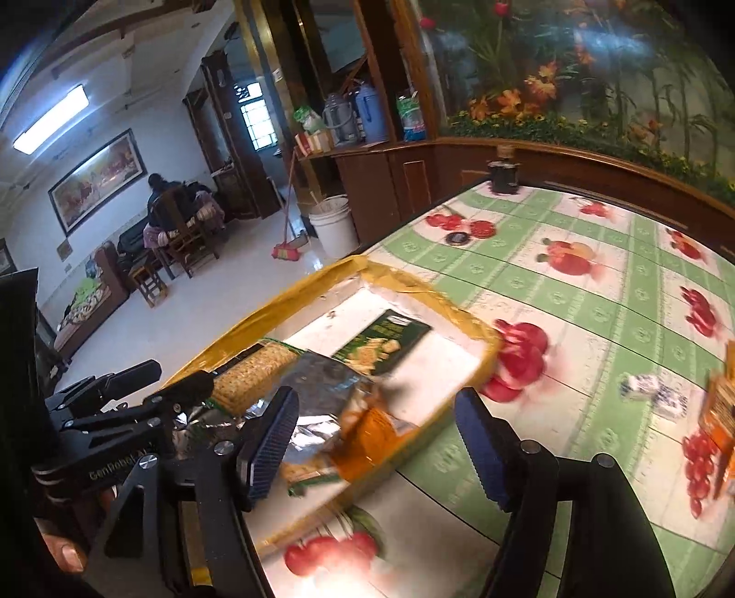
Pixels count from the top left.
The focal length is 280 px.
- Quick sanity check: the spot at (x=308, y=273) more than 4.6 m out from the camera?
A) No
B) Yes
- A
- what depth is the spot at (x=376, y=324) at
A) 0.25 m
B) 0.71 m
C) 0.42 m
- A
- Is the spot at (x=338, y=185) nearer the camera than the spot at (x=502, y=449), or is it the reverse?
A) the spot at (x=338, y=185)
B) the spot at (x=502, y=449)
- B
